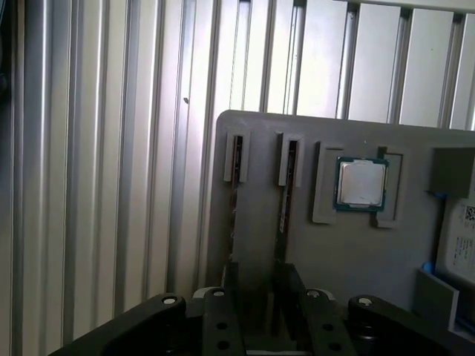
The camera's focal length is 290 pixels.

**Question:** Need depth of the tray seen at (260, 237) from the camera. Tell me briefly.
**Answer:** Somewhere near 21.8 centimeters.

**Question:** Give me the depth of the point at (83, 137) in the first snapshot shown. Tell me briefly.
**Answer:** 21.5 centimeters.

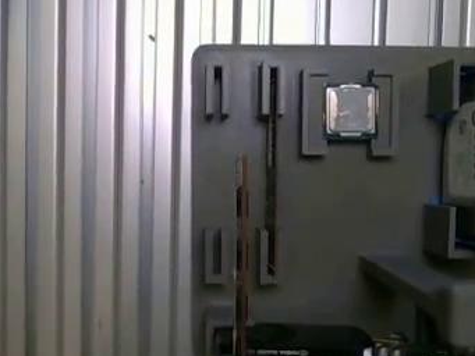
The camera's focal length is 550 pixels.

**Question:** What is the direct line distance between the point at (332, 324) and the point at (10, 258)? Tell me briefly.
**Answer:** The distance is about 22.7 centimeters.

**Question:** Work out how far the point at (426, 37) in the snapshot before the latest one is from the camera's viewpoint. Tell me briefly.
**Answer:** Looks like 21.2 centimeters.

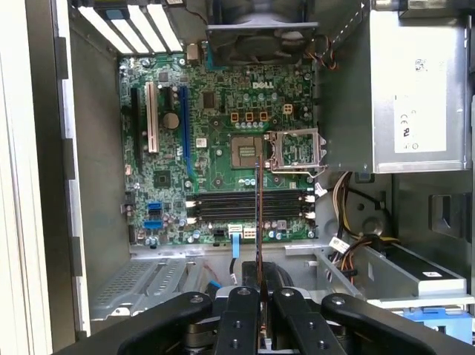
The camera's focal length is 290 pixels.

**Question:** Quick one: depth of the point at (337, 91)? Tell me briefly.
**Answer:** Maybe 31.0 centimeters.

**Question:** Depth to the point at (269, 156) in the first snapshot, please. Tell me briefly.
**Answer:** About 21.2 centimeters.

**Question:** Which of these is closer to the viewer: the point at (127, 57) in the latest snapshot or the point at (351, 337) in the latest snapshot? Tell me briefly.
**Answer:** The point at (351, 337) in the latest snapshot, it seems.

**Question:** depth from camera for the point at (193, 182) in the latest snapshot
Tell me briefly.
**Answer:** About 37.9 centimeters.

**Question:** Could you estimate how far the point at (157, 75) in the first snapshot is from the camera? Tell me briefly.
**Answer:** 21.3 centimeters.

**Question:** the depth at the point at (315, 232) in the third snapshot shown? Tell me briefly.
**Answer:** Roughly 38.6 centimeters from the viewpoint.

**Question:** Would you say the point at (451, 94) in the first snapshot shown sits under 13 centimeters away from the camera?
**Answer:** No

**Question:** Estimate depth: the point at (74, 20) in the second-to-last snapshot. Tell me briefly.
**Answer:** Roughly 37.1 centimeters.

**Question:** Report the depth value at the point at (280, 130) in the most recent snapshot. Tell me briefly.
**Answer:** 37.4 centimeters.

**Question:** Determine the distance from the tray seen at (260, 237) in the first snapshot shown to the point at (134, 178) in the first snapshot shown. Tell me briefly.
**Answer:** 10.4 centimeters or so.

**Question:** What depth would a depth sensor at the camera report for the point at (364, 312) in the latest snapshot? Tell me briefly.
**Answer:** 9.9 centimeters from the camera.

